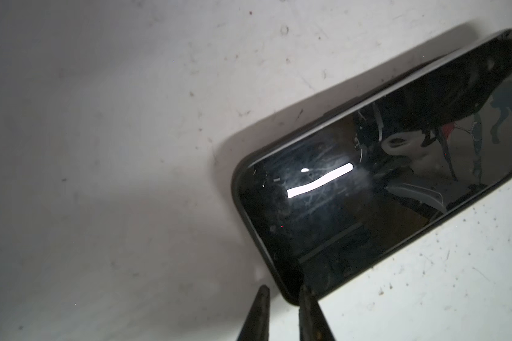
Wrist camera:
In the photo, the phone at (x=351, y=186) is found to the right of the gripper.
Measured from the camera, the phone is 0.09 m away.
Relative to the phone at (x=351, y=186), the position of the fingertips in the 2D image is lower.
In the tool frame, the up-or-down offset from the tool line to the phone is 0.04 m up.
